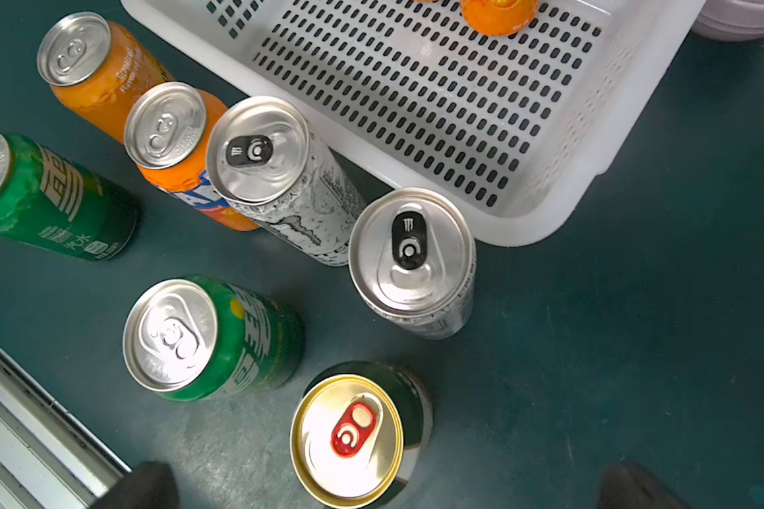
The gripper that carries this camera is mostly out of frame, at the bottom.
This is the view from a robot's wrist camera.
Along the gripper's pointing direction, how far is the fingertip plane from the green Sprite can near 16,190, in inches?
8 in forward.
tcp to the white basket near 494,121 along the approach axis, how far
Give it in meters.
0.30 m in the pointing direction.
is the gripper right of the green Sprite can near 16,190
Yes.
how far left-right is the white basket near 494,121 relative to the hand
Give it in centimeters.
Approximately 9 cm right.
